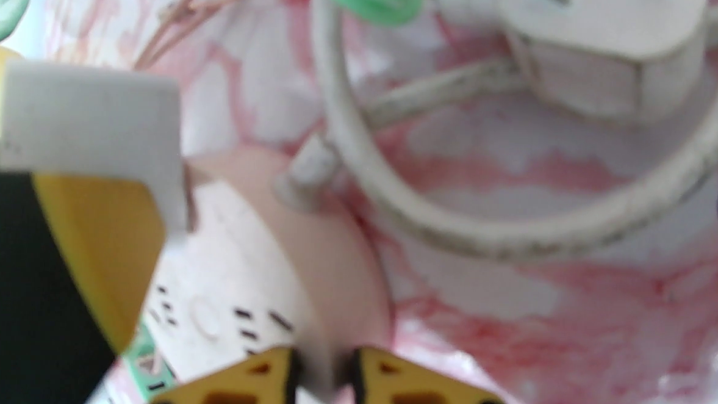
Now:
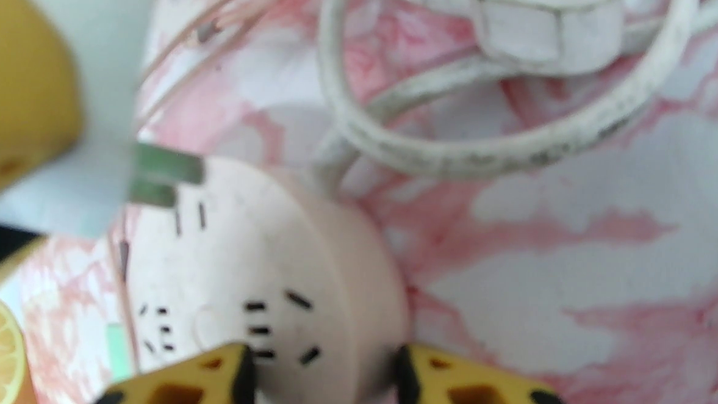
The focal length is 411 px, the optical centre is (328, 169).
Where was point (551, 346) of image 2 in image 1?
[490, 290]
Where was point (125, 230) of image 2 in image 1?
hidden
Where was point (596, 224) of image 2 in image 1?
[537, 165]
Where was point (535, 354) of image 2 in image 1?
[475, 296]
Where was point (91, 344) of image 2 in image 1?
hidden
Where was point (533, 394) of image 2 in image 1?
on the gripper
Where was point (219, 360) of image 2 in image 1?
on the gripper
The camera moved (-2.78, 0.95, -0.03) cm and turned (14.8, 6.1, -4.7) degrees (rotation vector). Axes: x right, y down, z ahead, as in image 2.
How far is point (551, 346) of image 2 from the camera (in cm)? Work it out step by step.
Match in image 1: (490, 290)
Lens distortion: too large to triangulate
Depth by eye ≈ 7.9 cm
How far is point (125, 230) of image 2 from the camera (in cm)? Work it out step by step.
Match in image 1: hidden, so can't triangulate
Depth by eye ≈ 19.5 cm
